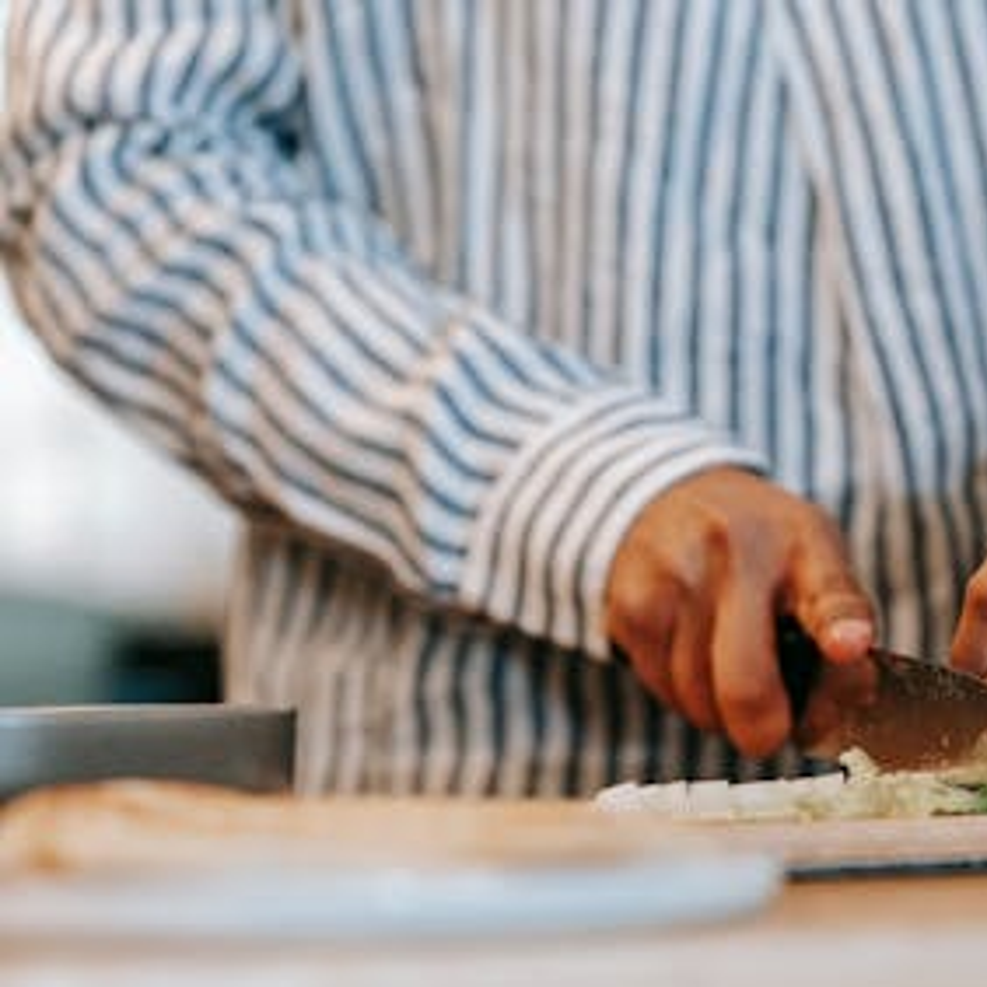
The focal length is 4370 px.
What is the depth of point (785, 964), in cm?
110.5
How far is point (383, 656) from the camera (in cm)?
197.0
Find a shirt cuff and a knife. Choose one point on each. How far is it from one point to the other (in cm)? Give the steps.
Shirt cuff: at (582, 512), depth ≈ 176.6 cm
Knife: at (908, 715), depth ≈ 156.6 cm
Offset in the image plane ≈ 15.0 cm
Depth offset = 176.6 − 156.6 = 20.0 cm
Total distance = √(offset in the image plane² + depth offset²) = √(15.0² + 20.0²) = 25.0 cm
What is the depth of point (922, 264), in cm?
195.3
